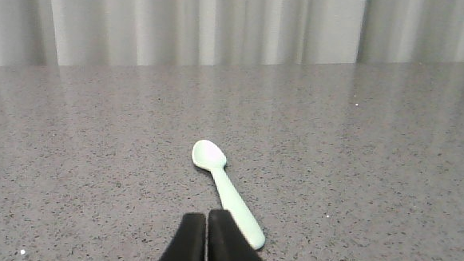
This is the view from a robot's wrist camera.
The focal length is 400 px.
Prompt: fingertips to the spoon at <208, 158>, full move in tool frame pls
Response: right by 0.008 m, down by 0.084 m, forward by 0.241 m

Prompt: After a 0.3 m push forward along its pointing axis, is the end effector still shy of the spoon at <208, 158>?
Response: no

